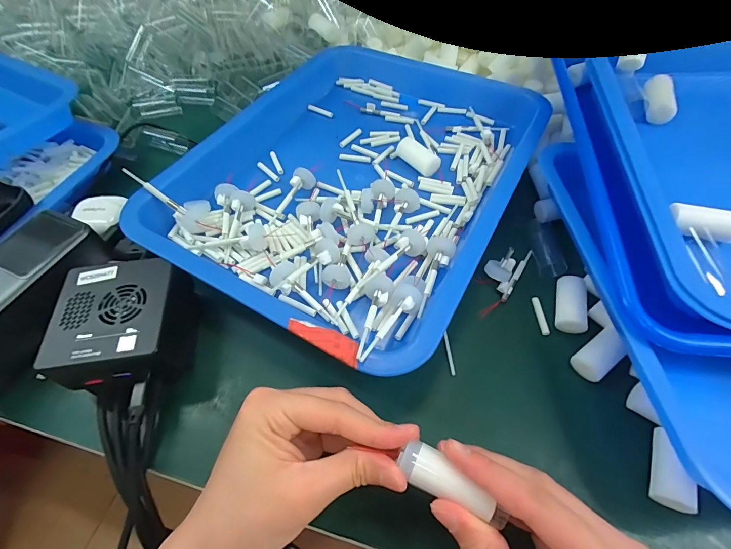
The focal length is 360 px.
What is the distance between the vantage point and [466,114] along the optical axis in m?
0.384

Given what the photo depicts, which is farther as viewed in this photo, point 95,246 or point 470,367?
point 95,246

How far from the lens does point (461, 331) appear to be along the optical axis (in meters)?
0.273

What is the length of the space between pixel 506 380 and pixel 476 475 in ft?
0.345

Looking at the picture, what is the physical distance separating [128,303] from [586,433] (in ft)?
1.014

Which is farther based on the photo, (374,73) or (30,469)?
(30,469)

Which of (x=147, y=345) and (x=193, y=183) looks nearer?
(x=147, y=345)

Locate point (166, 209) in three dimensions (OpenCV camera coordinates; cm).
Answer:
(-16.7, -5.5, 30.6)

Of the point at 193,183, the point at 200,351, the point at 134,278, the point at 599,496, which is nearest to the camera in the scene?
the point at 599,496

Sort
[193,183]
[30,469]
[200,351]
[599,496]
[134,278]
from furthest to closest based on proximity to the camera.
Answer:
1. [30,469]
2. [193,183]
3. [200,351]
4. [134,278]
5. [599,496]

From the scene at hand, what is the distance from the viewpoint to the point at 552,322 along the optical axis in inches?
10.68

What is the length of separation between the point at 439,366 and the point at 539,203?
0.601 feet

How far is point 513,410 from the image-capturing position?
0.246 meters

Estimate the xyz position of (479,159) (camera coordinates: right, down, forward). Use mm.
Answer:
(108, -109, 344)

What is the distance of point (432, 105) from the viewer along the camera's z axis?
0.396m

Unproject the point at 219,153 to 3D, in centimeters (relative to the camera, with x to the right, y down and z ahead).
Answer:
(-13.3, -11.1, 33.2)

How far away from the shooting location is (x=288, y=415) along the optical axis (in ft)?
0.596

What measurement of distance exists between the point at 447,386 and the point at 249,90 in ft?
1.359

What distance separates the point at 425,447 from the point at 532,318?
0.147 meters

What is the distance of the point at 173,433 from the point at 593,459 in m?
0.270

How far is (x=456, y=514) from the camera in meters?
0.169

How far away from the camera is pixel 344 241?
0.952 feet

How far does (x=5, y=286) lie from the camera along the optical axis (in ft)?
0.803
